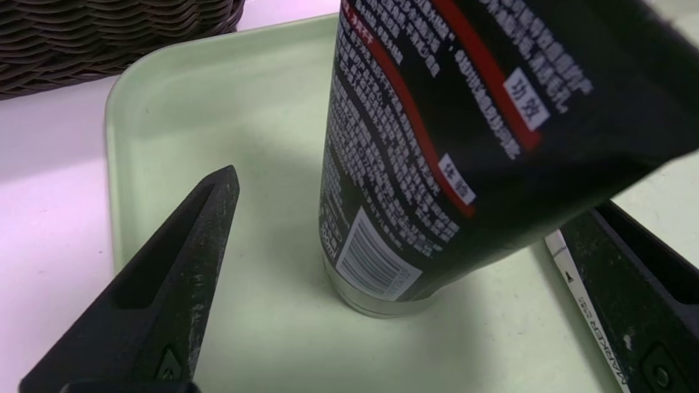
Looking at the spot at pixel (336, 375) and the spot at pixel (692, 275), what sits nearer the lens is the spot at pixel (692, 275).
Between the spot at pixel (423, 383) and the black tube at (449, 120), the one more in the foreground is the black tube at (449, 120).
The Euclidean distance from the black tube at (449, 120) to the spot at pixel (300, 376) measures 10.9 cm.
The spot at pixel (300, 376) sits 13.8 cm from the camera.
